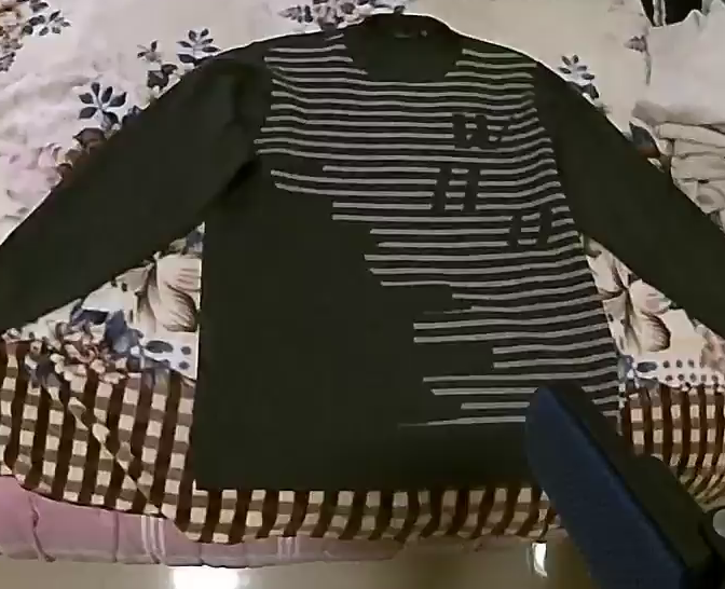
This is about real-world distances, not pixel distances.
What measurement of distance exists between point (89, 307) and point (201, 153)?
22.6 cm

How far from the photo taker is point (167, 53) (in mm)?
833

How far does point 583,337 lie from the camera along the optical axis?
722mm

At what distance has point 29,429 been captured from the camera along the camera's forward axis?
604 millimetres

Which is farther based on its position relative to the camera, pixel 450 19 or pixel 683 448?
pixel 450 19

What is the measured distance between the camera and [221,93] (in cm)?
78.9

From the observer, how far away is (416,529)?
657mm

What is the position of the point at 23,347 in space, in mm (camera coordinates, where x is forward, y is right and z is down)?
(636, -354, 66)

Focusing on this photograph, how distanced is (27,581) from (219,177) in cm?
75.9

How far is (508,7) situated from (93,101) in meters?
0.628

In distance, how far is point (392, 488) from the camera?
63.8cm

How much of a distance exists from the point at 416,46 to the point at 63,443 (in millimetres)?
670

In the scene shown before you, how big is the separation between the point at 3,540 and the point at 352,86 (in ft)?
2.269

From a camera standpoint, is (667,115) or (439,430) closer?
(439,430)

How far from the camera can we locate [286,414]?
0.643 m

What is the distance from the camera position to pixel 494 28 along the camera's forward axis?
0.908 metres

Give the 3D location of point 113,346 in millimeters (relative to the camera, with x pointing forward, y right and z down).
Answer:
(654, -255, 59)

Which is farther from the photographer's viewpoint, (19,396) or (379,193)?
(379,193)

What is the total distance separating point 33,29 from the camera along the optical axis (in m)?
0.812

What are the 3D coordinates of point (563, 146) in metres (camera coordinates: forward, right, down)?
(0.815, 0.264, -0.181)

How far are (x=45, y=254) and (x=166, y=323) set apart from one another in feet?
0.535
